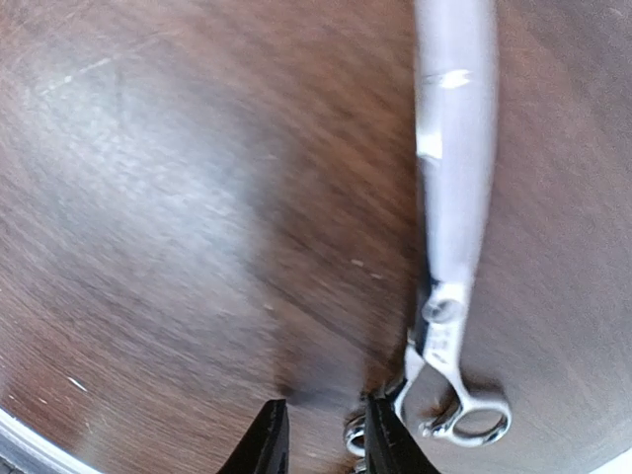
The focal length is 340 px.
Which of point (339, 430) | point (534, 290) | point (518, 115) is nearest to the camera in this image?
point (518, 115)

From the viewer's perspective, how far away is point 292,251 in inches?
2.72

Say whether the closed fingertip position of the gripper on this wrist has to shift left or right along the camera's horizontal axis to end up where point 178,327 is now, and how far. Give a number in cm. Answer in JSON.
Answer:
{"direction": "left", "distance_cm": 4.0}

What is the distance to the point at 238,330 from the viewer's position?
0.082 meters

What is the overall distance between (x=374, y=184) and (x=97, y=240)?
0.067 meters

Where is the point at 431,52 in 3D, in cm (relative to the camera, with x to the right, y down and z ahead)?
(1.8, -3.0, 4.8)

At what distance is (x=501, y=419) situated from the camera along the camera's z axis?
0.344ft

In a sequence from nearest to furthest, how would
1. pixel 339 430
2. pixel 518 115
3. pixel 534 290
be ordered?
1. pixel 518 115
2. pixel 534 290
3. pixel 339 430

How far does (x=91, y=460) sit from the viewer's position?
18.0 centimetres

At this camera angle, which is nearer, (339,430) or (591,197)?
(591,197)

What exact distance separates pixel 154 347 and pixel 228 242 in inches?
1.93

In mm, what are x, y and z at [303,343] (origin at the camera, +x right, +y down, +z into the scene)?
(-4, 28, 83)

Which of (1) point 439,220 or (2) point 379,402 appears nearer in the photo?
(1) point 439,220

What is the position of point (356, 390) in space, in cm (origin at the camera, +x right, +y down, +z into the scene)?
(1.1, 4.7, 9.3)

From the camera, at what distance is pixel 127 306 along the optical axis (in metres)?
0.081

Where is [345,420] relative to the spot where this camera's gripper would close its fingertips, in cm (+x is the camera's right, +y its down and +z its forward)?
(0.7, 0.9, 1.1)

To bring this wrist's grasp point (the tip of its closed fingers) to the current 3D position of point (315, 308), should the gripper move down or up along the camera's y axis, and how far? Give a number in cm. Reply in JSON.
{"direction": "up", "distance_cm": 3.7}

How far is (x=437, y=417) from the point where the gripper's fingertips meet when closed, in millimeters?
43

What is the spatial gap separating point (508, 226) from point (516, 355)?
4.8 centimetres

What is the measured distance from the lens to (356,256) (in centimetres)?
6.9

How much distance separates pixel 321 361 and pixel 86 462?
0.895 feet

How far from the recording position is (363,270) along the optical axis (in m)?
0.071

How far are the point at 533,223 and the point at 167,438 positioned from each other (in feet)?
0.544

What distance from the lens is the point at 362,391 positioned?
93mm

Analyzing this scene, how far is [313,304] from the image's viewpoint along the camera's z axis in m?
0.076

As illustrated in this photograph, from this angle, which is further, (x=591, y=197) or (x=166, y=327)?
(x=166, y=327)

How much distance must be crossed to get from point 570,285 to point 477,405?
53mm
